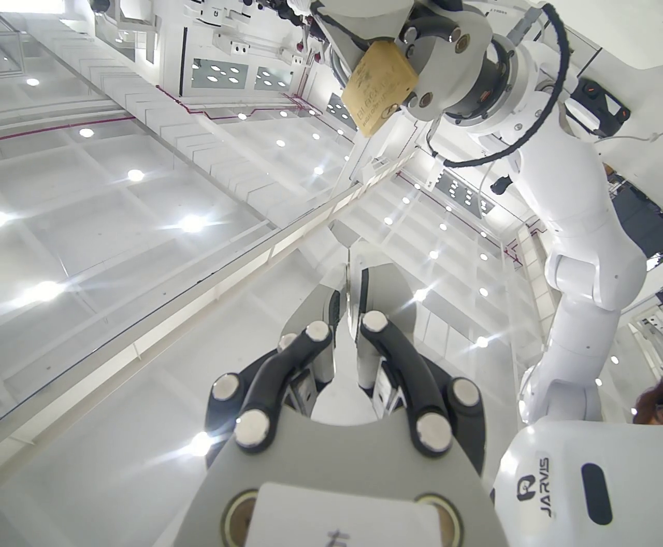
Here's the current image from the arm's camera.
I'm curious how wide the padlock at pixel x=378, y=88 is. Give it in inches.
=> About 1.6 inches.
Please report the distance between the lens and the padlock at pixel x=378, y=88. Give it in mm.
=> About 132 millimetres.
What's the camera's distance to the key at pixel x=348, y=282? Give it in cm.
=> About 11.7 centimetres.
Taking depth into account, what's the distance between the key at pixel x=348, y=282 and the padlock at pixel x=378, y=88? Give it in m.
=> About 0.107 metres.
